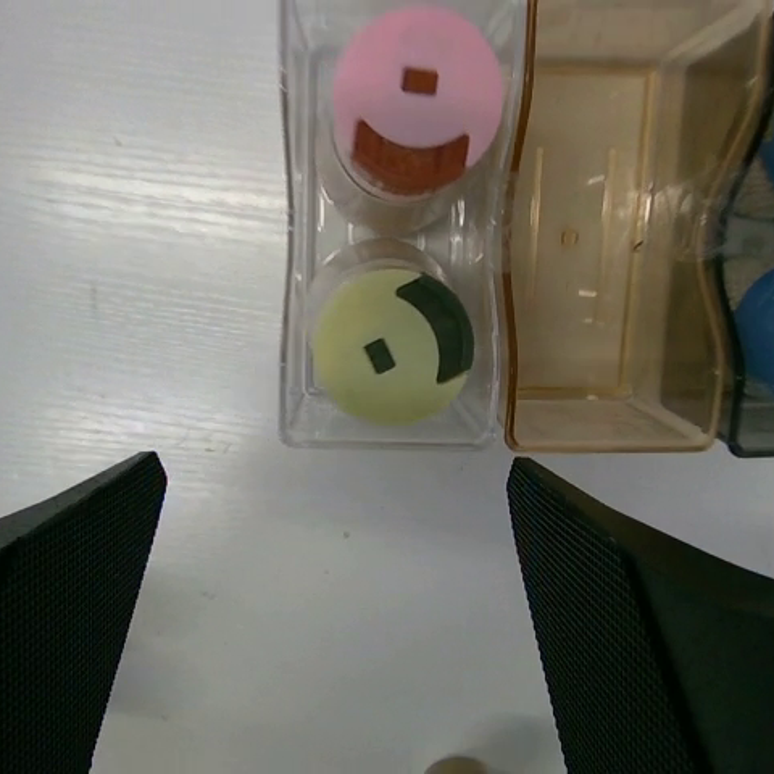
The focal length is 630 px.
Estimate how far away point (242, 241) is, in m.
0.28
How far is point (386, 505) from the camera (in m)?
0.30
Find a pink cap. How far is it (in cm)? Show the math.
Position in the image: (418, 76)
Edges: (334, 81), (503, 107)
Size in the image = sqrt((503 - 334)^2 + (107 - 81)^2) = 171 px
Actual size: about 4.5 cm
Depth = focal length * actual size / size in the image = 630 * 4.5 / 171 = 16.6 cm
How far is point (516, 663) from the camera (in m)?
0.33
